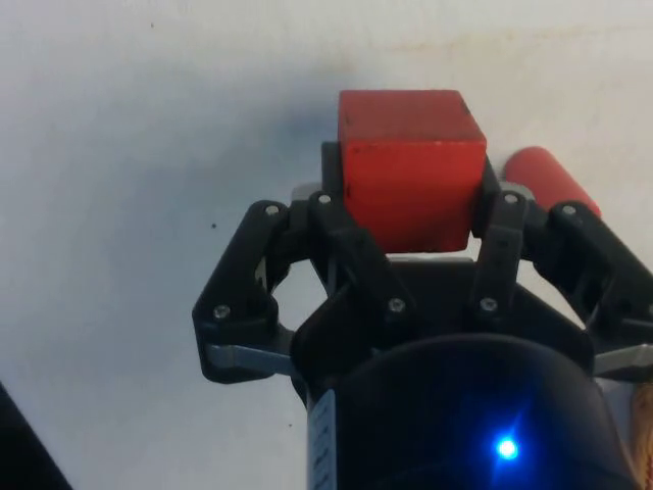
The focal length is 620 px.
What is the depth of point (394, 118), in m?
0.200
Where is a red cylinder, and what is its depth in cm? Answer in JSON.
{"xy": [547, 178], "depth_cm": 32.4}
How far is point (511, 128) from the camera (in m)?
0.342
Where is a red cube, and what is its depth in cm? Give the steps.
Position in the image: (410, 168)
Edges: (323, 171), (484, 171)
Size in the image = 484 - 323 = 161 px
Actual size: about 5.0 cm
Distance from the camera = focal length * actual size / size in the image = 620 * 5.0 / 161 = 19.3 cm
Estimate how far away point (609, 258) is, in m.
0.163
